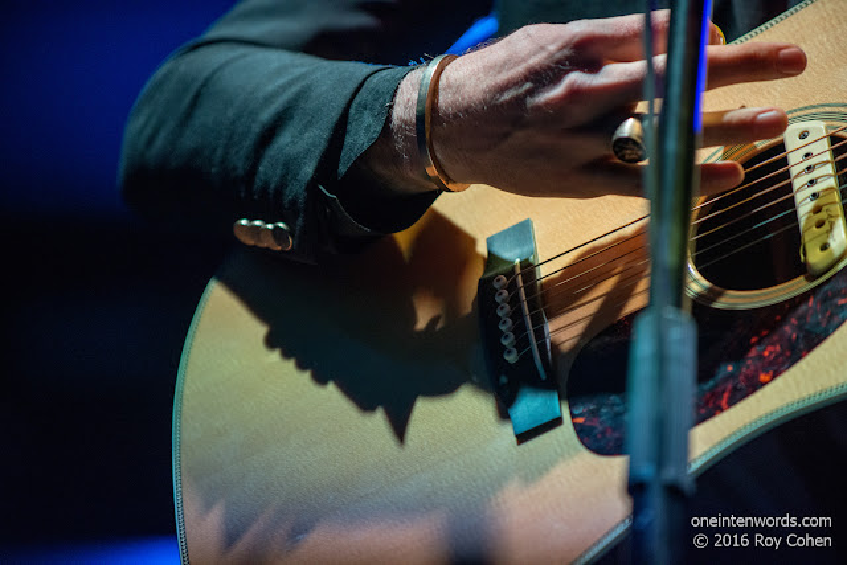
Question: What depth would a depth sensor at the camera report for the guitar sound hole at pixel [751, 229]? Roughly is fine. Answer in a sentence.
Answer: Relative to the camera, the guitar sound hole at pixel [751, 229] sits at a depth of 66 centimetres.

Question: How far from the camera would you say the guitar bridge at pixel [518, 334] is? Roughly is fine. Answer in a sentence.
Answer: Seen from the camera, the guitar bridge at pixel [518, 334] lies at a depth of 72 centimetres.

Question: So how far is the surface at [765, 441] from the surface at [512, 418]? Roughly is fine. Answer in a sentence.
Answer: A straight line from the surface at [765, 441] to the surface at [512, 418] would be 16 centimetres long.

